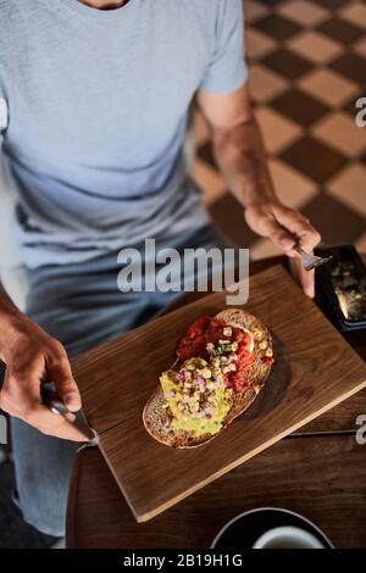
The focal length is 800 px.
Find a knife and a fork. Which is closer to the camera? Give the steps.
Knife: pixel (65, 411), depth ~ 95.9 cm
Fork: pixel (311, 259), depth ~ 114.9 cm
Compare the depths: 95.9 < 114.9
Answer: knife
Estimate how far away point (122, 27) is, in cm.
115.8
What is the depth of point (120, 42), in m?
1.169
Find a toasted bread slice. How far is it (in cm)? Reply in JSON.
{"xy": [238, 399], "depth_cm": 104.5}
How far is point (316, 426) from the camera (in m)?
1.035
